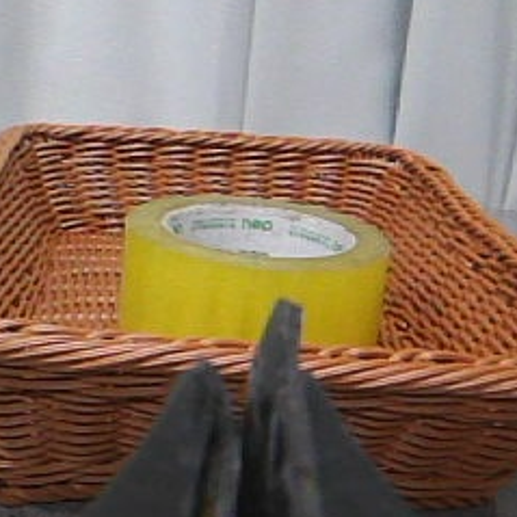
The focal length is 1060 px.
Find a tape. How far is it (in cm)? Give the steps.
Pixel: (208, 264)
Opposite edges: (124, 262), (385, 276)
Span in pixels = √((385 - 124)² + (276 - 262)²) = 261 px
Actual span ≈ 10.4 cm
Distance from the camera = focal length × actual span / span in pixels = 1060 × 10.4 / 261 = 42.2 cm
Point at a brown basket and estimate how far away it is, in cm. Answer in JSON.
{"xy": [455, 409], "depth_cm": 31.4}
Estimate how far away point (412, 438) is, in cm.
32.6
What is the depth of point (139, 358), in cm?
29.5
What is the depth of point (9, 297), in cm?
45.9
